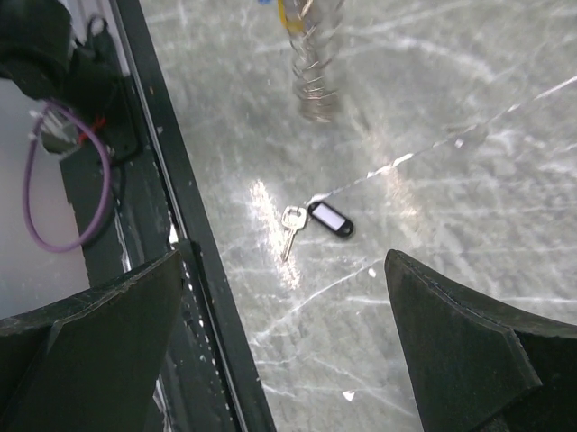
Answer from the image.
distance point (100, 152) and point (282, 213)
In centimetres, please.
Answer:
23.8 centimetres
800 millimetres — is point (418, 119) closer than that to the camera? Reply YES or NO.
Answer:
YES
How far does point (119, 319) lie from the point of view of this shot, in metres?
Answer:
0.096 metres
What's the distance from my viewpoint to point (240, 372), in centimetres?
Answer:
33.3 centimetres
